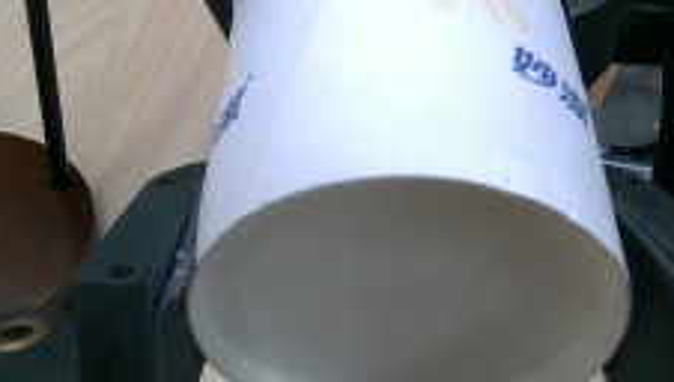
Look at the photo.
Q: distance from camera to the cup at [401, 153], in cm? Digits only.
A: 6.0
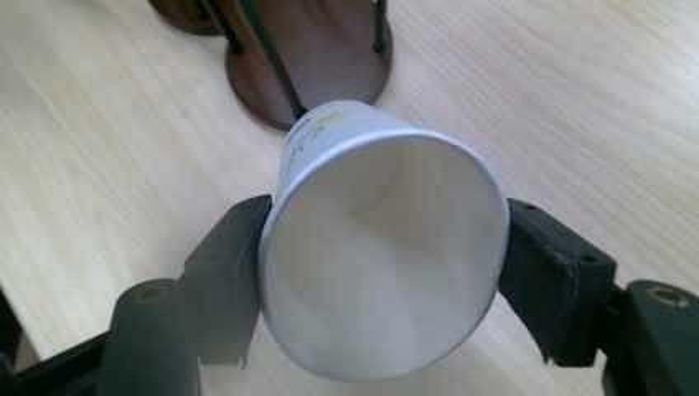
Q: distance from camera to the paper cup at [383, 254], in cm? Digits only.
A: 13.3
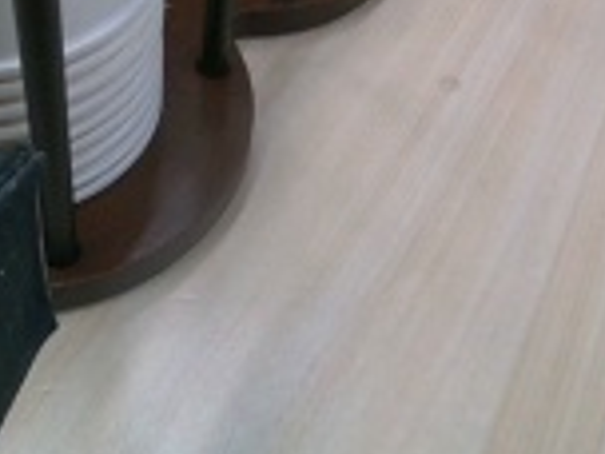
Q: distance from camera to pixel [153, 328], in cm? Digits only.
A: 18.6
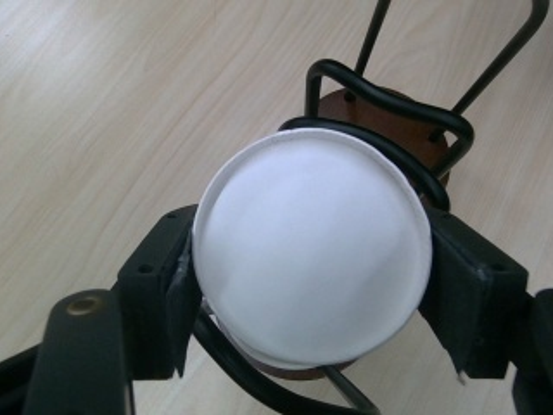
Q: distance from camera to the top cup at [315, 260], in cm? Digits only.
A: 8.1
